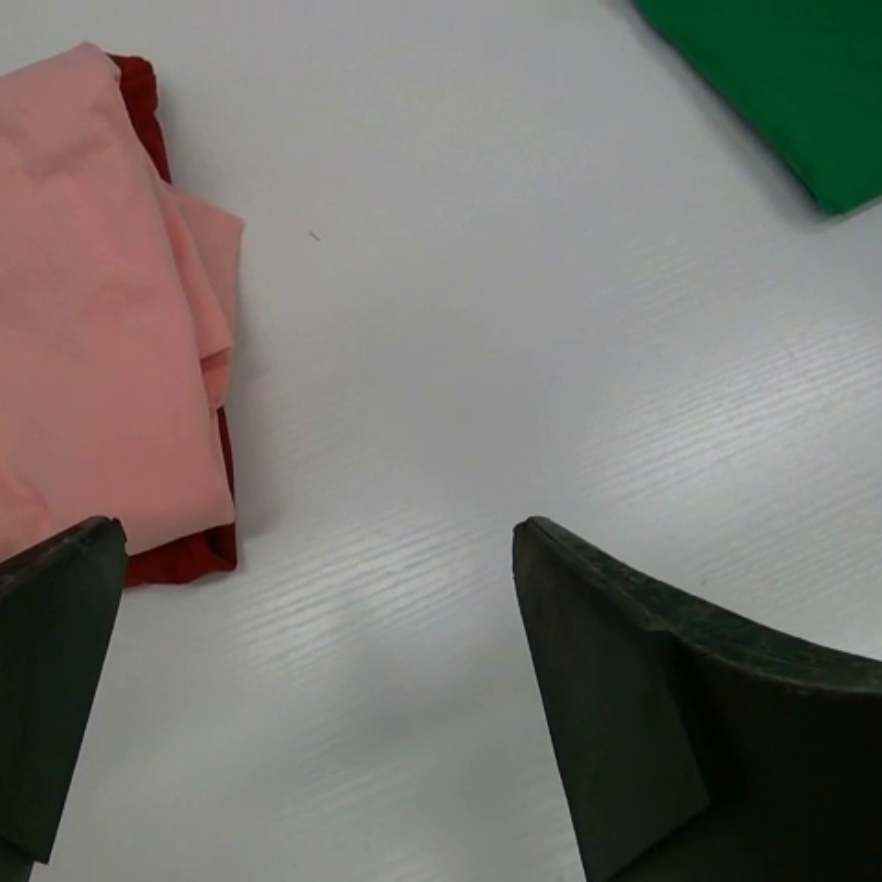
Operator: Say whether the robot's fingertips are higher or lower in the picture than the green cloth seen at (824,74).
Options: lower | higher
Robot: lower
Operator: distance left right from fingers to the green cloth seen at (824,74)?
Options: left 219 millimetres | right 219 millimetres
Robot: right 219 millimetres
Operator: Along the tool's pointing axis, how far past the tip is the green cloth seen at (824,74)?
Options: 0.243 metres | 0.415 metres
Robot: 0.243 metres
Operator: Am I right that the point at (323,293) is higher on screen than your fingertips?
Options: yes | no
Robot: yes
